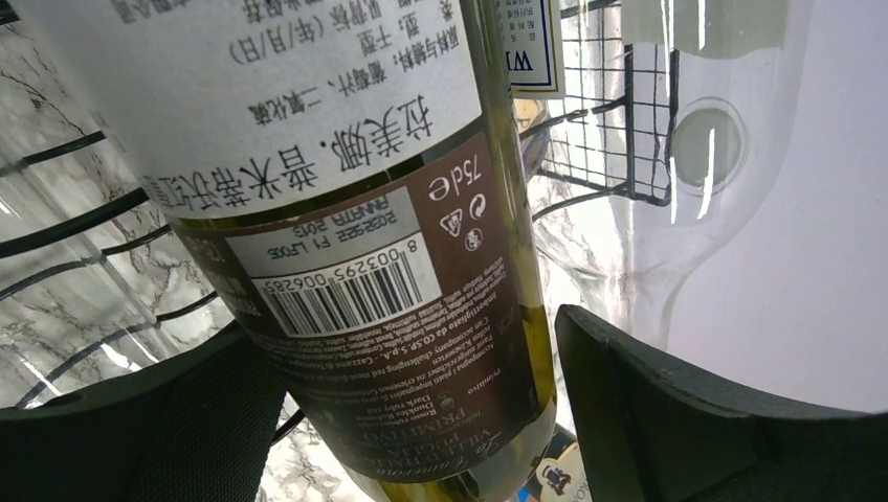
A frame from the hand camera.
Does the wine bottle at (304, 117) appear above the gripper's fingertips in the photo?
Yes.

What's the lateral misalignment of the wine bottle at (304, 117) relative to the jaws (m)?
0.011 meters to the left, more or less.

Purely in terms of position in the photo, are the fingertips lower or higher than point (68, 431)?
The fingertips are higher in the photo.

